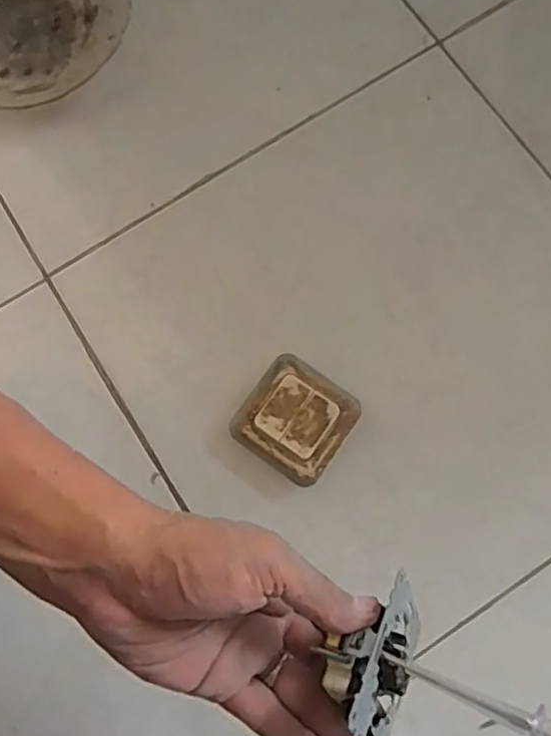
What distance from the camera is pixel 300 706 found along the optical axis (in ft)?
0.970

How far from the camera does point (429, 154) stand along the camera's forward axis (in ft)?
1.741

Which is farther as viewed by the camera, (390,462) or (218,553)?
(390,462)

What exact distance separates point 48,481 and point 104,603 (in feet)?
0.185

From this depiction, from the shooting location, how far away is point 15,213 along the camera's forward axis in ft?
1.746

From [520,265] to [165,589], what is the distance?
396 millimetres

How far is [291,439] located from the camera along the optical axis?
0.464 meters

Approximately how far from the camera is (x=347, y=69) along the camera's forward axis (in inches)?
21.58

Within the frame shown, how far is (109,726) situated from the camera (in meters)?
0.457

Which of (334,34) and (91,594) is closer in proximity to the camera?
(91,594)

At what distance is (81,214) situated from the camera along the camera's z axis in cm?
53.0

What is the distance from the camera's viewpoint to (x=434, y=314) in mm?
508

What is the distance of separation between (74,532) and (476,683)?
33.1 centimetres

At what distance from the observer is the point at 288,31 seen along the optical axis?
55.3 cm

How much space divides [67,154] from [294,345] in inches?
10.23

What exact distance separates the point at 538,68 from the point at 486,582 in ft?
1.436

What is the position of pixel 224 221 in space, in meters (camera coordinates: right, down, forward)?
(-0.043, -0.126, 0.527)

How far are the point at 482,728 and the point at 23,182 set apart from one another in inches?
21.96

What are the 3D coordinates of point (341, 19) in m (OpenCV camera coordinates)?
(0.060, -0.317, 0.555)

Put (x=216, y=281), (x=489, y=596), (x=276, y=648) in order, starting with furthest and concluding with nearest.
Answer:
(x=216, y=281) → (x=489, y=596) → (x=276, y=648)

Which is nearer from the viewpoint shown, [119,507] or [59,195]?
[119,507]

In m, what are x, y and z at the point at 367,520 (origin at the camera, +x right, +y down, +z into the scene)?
(0.069, 0.114, 0.473)

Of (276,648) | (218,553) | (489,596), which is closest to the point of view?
(218,553)
